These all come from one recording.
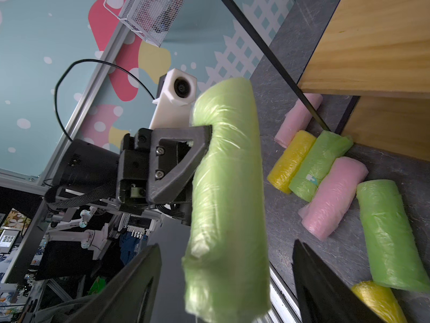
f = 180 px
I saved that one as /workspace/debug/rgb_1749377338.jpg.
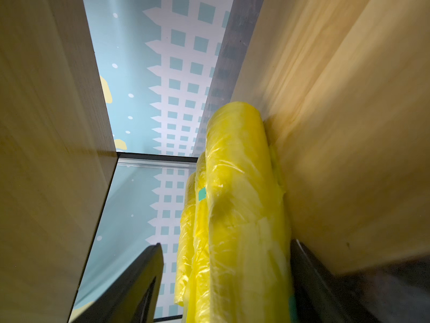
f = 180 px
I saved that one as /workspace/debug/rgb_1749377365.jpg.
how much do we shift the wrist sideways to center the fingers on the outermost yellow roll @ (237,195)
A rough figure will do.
6mm to the right
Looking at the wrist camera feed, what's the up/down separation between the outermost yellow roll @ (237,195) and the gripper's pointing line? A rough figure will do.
30mm up
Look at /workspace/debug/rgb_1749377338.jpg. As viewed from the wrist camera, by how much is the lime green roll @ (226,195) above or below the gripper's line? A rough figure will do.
28mm up
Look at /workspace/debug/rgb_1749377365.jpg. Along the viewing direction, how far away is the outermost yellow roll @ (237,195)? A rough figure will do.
92mm
